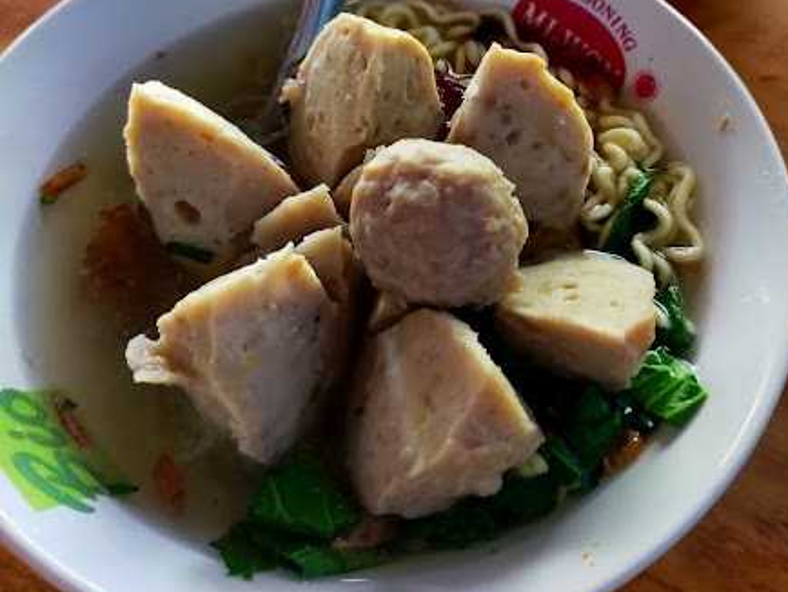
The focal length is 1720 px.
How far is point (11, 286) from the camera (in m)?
0.412
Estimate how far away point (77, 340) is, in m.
0.424
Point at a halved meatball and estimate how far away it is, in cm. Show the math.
Pixel: (433, 418)
Edge pixels: (423, 514), (440, 313)
Apparent span = √((440 - 423)² + (514 - 313)²) = 202 px
Actual span ≈ 4.3 cm
Distance = focal length × actual span / apparent span = 1720 × 4.3 / 202 = 36.6 cm
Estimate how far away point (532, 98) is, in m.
0.404
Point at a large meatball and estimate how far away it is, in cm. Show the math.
Pixel: (436, 224)
Edge pixels: (362, 169), (512, 276)
Apparent span = √((512 - 362)² + (276 - 169)²) = 184 px
Actual span ≈ 4.0 cm
Distance = focal length × actual span / apparent span = 1720 × 4.0 / 184 = 37.4 cm
